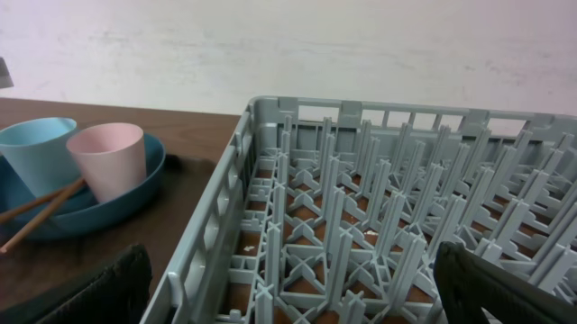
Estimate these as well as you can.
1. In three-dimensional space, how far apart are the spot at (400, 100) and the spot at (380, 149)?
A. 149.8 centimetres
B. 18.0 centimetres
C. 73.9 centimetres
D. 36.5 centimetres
B
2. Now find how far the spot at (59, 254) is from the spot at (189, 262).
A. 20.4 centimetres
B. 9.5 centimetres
A
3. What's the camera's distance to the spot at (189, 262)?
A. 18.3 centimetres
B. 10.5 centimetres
A
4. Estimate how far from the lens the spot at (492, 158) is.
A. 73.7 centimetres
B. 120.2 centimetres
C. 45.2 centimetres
C
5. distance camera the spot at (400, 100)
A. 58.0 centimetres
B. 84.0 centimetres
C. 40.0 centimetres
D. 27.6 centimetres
A
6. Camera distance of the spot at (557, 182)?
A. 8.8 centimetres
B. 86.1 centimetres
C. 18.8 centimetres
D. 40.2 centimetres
D
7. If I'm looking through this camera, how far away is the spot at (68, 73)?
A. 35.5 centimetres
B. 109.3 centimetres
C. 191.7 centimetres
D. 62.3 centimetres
D
